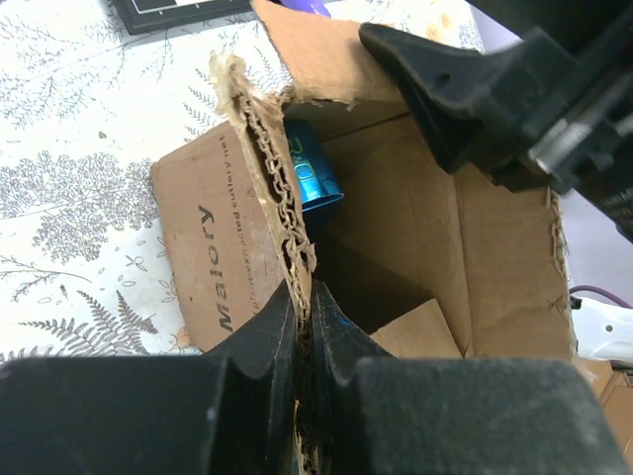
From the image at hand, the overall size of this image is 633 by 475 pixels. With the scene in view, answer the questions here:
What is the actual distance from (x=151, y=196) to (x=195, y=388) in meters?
0.331

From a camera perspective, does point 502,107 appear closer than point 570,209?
Yes

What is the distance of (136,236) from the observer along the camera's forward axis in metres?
0.328

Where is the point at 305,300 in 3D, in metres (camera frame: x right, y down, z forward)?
(-0.001, 0.017, 0.112)

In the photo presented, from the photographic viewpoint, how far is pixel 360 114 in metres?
0.204

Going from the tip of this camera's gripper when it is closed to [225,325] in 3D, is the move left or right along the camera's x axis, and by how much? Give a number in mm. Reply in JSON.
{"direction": "left", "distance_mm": 52}

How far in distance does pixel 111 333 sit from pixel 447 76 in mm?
308

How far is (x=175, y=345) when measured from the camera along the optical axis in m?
0.340

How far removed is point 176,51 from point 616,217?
359 mm

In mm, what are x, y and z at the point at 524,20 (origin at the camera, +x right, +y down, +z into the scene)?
(89, -91, 158)

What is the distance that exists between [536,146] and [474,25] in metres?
0.630

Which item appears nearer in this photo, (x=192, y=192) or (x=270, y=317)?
(x=270, y=317)

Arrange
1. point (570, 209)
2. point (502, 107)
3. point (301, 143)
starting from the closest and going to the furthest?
1. point (502, 107)
2. point (301, 143)
3. point (570, 209)

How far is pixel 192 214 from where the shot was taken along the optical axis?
0.256 meters

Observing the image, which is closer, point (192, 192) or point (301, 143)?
point (301, 143)

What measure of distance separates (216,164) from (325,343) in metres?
0.148

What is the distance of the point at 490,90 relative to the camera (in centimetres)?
9.4

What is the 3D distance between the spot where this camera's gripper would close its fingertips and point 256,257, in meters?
0.047

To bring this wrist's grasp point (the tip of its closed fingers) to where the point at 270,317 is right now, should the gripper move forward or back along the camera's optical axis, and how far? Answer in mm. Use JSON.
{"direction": "back", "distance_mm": 47}

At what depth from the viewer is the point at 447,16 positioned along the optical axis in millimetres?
569

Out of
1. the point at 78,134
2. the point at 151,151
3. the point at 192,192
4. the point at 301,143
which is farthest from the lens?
the point at 151,151

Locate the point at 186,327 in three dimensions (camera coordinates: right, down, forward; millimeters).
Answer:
(-108, 76, 341)

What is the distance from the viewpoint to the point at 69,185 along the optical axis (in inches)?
11.94

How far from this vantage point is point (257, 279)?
193mm

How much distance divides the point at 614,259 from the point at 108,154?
2.563 feet

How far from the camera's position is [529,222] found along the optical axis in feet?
0.614

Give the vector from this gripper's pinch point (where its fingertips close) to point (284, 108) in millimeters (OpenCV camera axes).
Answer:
(-9, -74, 14)
